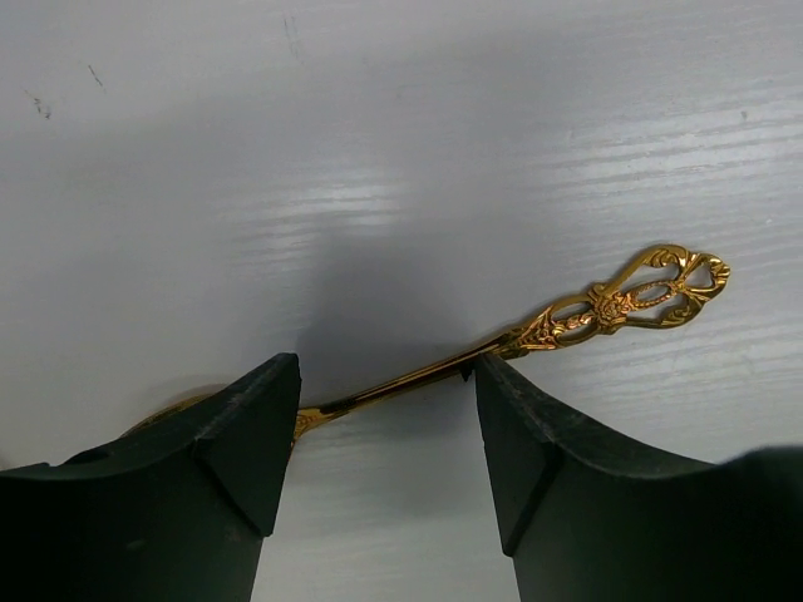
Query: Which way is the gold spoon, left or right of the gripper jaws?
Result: Right!
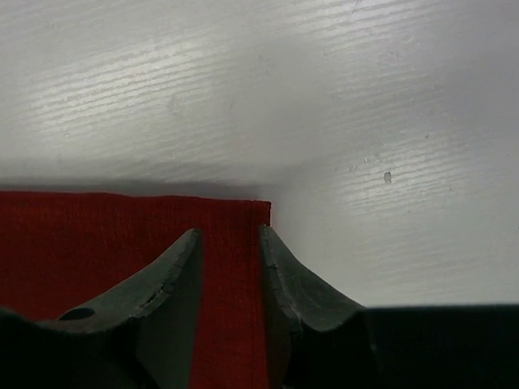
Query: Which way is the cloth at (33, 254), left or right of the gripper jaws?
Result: Left!
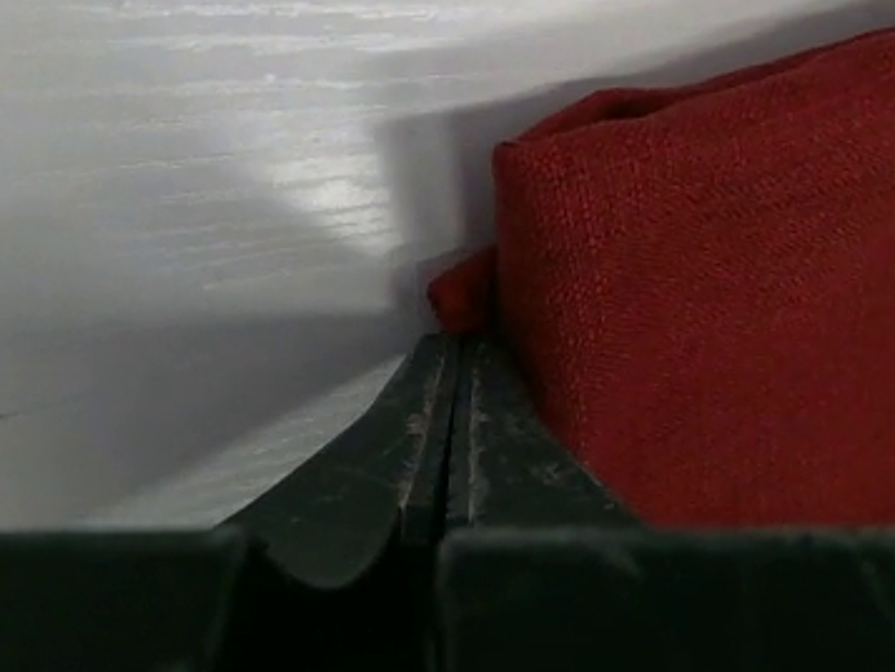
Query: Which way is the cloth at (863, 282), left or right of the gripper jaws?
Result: Right!
